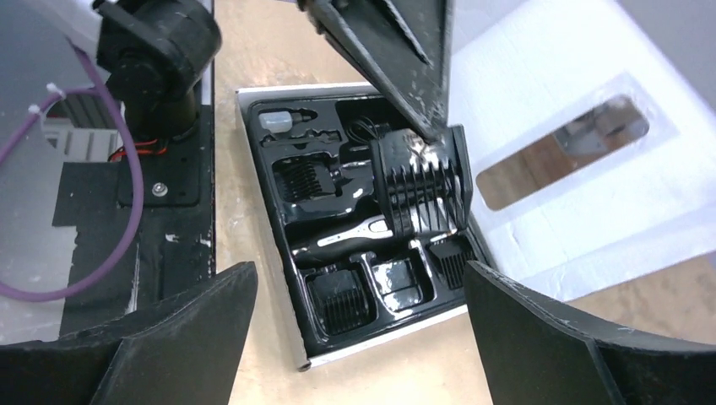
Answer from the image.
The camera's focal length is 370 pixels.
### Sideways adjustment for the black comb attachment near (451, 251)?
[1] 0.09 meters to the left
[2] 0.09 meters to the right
[2] 0.09 meters to the right

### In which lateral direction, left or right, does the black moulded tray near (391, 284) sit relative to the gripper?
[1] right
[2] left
[1] right

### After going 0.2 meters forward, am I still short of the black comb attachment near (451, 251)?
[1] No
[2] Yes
[1] No

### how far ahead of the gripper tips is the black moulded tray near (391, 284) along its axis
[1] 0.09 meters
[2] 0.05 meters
[1] 0.09 meters

